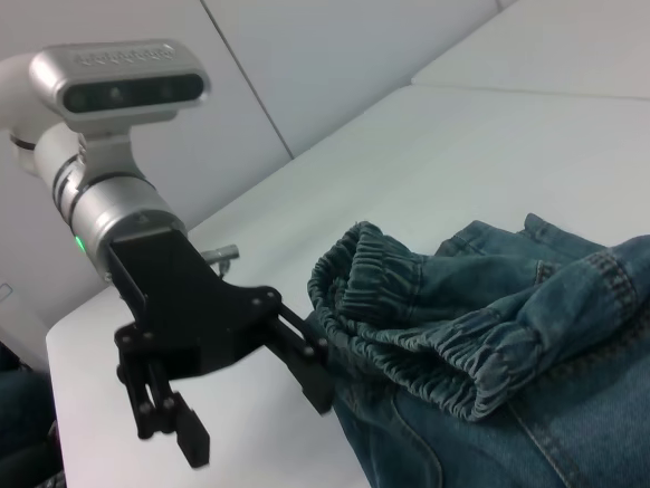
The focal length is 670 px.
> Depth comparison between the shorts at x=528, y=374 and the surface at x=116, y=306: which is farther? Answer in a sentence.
For the shorts at x=528, y=374 versus the surface at x=116, y=306, the deeper object is the surface at x=116, y=306.
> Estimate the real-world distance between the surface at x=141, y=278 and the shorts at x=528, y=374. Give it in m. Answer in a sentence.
The estimated distance from the shorts at x=528, y=374 to the surface at x=141, y=278 is 0.222m.
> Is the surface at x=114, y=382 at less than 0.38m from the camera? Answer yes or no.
No.
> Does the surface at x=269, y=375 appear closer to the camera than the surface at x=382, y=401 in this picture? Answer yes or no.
No.
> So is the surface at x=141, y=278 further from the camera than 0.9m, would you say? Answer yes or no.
No.
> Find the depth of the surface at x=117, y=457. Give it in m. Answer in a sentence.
The scene depth at the surface at x=117, y=457 is 0.556m.
